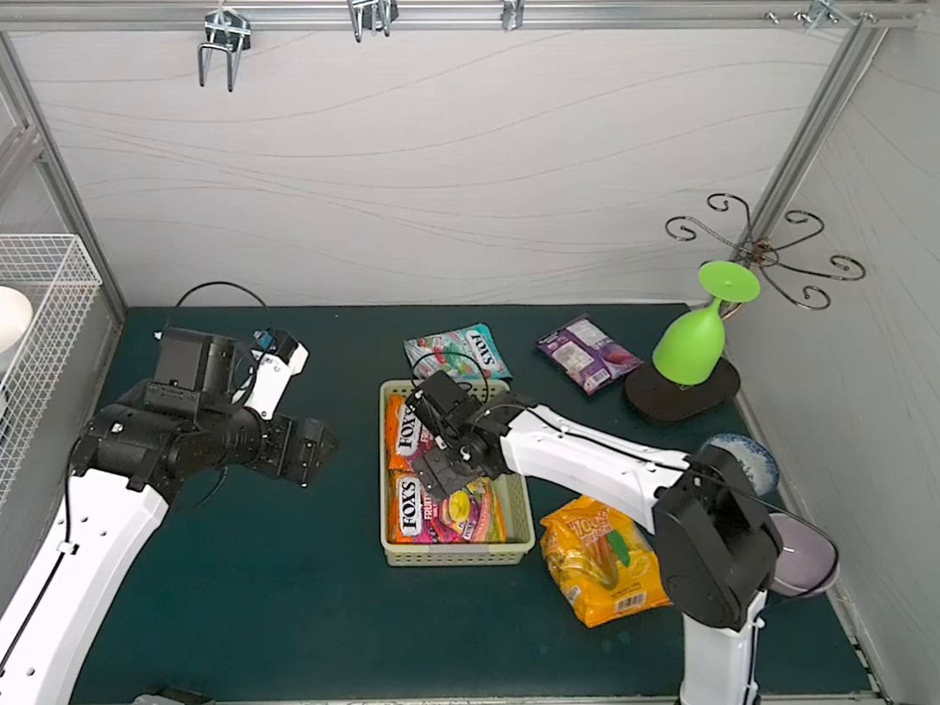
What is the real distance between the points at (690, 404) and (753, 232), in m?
0.334
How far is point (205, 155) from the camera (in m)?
1.020
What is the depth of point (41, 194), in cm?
100.9
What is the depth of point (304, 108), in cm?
95.6
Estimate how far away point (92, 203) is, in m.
1.086
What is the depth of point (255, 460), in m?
0.639
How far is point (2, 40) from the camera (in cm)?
85.5
